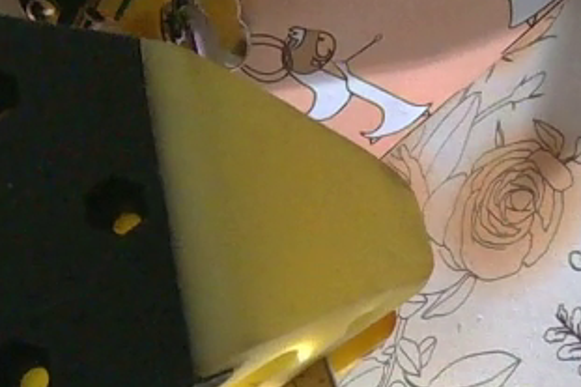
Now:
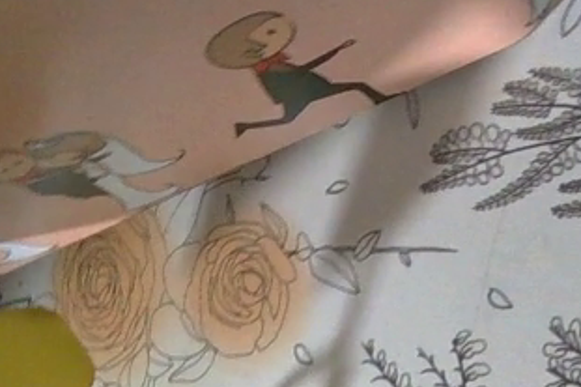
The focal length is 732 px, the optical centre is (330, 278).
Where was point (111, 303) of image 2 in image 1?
hidden
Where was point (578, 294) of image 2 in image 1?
out of view
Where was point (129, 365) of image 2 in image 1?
hidden
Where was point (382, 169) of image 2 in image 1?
out of view
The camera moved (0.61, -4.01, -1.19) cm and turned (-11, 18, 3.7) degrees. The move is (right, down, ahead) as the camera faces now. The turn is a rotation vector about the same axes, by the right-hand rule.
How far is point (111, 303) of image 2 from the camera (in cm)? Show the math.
In image 1: hidden, so can't triangulate
Estimated depth ≈ 16.2 cm
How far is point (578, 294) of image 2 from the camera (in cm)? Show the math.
In image 1: out of view, so can't triangulate
Estimated depth ≈ 10.2 cm
